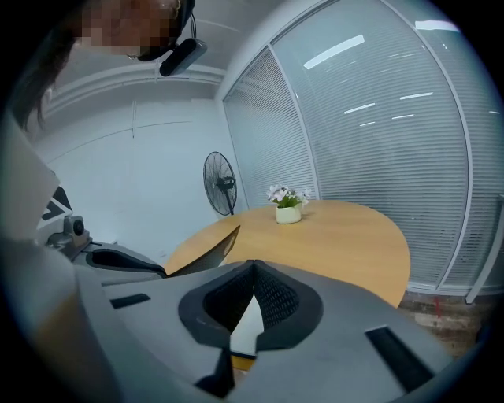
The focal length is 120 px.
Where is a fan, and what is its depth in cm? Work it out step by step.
Pixel: (219, 178)
Edges: (204, 186), (235, 182)
Span in the image = √((235 - 204)² + (186 - 182)²) = 31 px
Actual span ≈ 38.9 cm
Depth = focal length × actual span / span in the image = 120 × 38.9 / 31 = 150.6 cm
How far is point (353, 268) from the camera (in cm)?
19.7
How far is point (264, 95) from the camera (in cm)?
97.4
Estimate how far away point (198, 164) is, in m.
1.58
